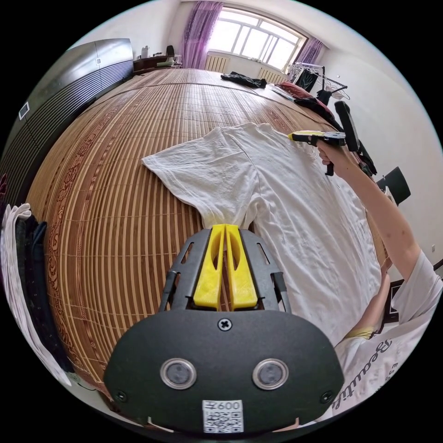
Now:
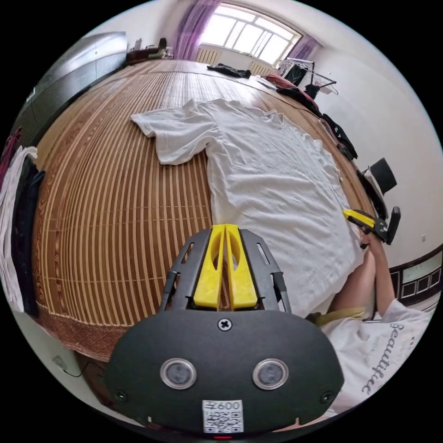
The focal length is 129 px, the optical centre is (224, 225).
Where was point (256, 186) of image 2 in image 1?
[301, 255]
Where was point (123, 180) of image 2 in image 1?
[155, 271]
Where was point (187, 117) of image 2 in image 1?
[216, 157]
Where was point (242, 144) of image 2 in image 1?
[284, 195]
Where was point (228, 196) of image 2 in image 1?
hidden
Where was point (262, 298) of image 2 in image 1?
on the gripper
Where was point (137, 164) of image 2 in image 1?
[168, 247]
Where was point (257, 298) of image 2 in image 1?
on the gripper
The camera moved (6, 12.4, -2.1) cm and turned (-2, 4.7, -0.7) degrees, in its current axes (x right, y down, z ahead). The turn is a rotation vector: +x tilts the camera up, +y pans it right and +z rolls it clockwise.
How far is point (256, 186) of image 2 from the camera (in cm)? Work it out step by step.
In image 1: (301, 255)
Lens distortion: too large to triangulate
Estimated depth ≈ 24.0 cm
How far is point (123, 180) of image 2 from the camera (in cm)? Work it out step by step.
In image 1: (155, 271)
Lens distortion: too large to triangulate
Estimated depth ≈ 16.1 cm
